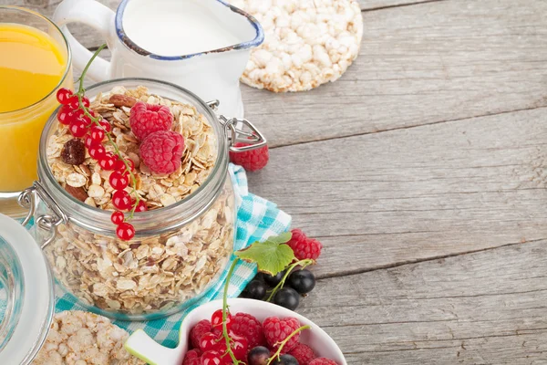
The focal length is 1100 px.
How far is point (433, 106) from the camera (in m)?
0.738
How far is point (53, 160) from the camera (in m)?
0.540
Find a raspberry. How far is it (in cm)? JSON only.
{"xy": [149, 119], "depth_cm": 53.2}
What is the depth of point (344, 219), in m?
0.670
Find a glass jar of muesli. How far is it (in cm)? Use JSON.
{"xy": [161, 230], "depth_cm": 54.0}
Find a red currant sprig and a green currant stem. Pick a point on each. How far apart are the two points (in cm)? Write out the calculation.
Red currant sprig: pixel (98, 152), depth: about 52.3 cm
Green currant stem: pixel (106, 133), depth: about 52.4 cm
Gap in the image plane: about 1.0 cm
Depth gap = 52.4 - 52.3 = 0.1 cm
Straight-line distance = sqrt(gap in the image plane^2 + depth gap^2) = sqrt(1.0^2 + 0.1^2) = 1.0 cm
